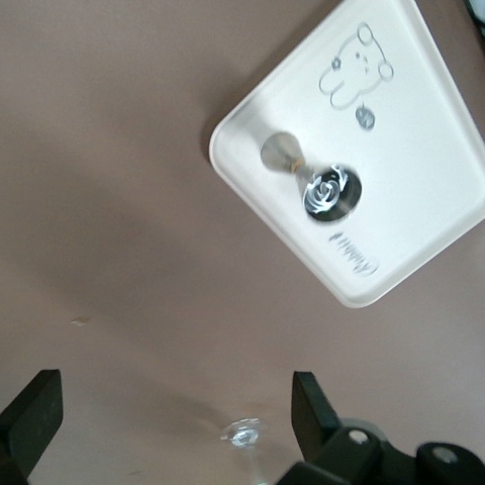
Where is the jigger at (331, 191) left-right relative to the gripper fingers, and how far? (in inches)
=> Maybe 4.2 in to the right.
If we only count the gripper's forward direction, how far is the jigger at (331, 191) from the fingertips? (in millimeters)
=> That'd be 133 mm.
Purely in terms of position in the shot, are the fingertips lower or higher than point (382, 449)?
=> In the shot, the fingertips appear higher than point (382, 449).
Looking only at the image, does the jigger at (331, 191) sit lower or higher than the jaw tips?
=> The jigger at (331, 191) is higher in the image.
